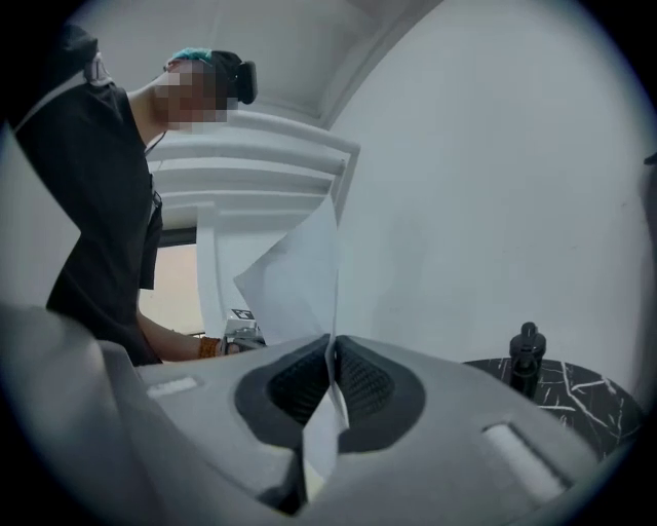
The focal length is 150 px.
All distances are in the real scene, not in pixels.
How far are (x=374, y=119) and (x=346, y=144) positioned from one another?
0.883ft

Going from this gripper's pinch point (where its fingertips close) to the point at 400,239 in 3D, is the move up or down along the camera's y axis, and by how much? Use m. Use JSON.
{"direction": "up", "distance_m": 0.175}

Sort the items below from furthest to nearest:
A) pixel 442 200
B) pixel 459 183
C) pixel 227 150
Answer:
pixel 227 150
pixel 442 200
pixel 459 183

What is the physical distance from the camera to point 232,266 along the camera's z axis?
913mm

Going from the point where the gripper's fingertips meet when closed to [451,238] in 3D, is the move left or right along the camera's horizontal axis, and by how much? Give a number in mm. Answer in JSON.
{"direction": "right", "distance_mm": 558}

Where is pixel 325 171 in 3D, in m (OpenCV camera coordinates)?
(-0.028, -0.749, 1.182)

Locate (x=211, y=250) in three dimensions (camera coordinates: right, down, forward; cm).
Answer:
(-73.5, -7.0, 83.8)

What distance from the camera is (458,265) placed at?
57.5 cm

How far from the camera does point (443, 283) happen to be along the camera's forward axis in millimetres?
636

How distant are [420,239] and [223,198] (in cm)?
132.2

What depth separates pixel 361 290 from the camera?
1139 mm

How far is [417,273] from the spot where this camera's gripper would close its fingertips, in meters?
0.804

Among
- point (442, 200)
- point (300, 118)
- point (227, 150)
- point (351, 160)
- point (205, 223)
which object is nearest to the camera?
point (442, 200)

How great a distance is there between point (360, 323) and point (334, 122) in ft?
6.011

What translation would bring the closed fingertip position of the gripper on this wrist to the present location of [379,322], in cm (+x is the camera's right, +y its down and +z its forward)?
(35.0, 36.4, 89.1)

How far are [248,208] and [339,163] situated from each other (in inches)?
31.67

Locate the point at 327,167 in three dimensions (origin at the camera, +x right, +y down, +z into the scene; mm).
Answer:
(-10, -760, 1153)

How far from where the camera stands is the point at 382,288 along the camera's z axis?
0.968m

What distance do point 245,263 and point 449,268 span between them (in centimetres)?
116.1

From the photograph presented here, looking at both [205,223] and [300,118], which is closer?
[205,223]

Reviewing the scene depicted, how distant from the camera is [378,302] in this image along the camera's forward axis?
3.285ft

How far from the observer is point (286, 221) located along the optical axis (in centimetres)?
118.6

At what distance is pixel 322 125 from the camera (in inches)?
55.12

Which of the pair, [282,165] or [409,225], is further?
[282,165]

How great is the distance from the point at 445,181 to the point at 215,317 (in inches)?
55.30

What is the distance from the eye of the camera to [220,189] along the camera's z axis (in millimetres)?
971

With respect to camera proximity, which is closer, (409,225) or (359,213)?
(409,225)
